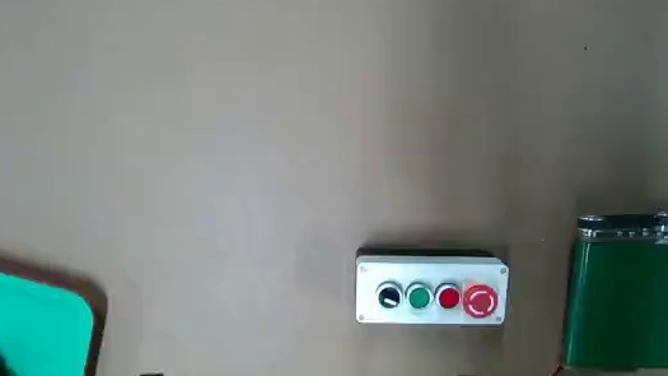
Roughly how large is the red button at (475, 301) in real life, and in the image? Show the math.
Actual size ≈ 3.8 cm
Edge pixels: (463, 301), (498, 301)
Apparent size = 498 − 463 = 35 px
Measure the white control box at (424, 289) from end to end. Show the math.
Actual size ≈ 16.9 cm
Edge pixels: (356, 289), (506, 291)
Apparent size = √((506 − 356)² + (291 − 289)²) = 150 px
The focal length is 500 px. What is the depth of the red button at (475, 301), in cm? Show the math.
Distance = focal length × actual size / apparent size = 500 × 3.8 / 35 = 54.3 cm
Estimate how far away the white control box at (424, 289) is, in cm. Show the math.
Distance = focal length × actual size / apparent size = 500 × 16.9 / 150 = 56.3 cm
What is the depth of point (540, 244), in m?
0.614
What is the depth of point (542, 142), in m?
0.589
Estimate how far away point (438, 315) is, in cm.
55.6
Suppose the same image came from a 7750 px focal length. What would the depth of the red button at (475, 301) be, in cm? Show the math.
Distance = focal length × actual size / apparent size = 7750 × 3.8 / 35 = 841.4 cm
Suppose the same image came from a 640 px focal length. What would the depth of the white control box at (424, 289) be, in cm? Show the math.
Distance = focal length × actual size / apparent size = 640 × 16.9 / 150 = 72.1 cm
